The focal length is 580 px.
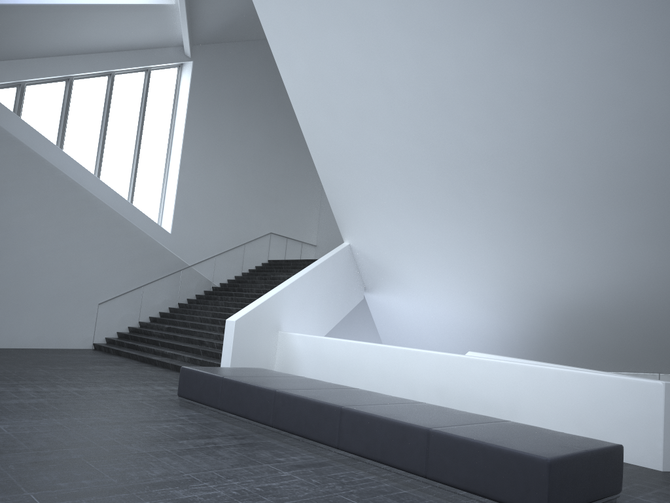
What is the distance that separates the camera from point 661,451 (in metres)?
7.22

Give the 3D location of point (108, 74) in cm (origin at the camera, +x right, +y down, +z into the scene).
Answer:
(-673, -525, 1729)

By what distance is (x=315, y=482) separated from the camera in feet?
17.2

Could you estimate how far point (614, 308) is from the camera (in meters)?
10.8

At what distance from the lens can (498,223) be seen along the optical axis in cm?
1145

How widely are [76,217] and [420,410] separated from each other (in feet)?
41.6

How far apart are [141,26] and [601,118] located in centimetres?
1310

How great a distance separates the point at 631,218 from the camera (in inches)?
356

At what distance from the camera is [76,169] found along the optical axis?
1581 centimetres

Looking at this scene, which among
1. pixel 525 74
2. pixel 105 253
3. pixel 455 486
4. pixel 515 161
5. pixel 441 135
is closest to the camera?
pixel 455 486

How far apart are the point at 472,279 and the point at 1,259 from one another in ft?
37.3

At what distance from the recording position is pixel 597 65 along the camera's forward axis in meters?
7.67

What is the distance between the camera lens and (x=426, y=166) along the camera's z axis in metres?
11.8

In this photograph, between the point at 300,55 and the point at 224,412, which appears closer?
the point at 224,412

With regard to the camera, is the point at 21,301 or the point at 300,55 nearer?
the point at 300,55

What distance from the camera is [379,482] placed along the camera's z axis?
5.45 metres

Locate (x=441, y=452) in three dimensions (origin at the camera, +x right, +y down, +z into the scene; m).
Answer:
(0.95, 1.78, 5.14)

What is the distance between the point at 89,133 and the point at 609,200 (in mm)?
14035

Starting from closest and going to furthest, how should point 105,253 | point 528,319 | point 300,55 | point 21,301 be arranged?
point 300,55
point 528,319
point 21,301
point 105,253

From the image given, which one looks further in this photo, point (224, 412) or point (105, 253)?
point (105, 253)

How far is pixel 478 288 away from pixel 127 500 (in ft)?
34.9

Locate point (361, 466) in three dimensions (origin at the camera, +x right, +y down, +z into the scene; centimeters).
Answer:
(27, 216, 583)

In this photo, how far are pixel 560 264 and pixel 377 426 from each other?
6713 millimetres
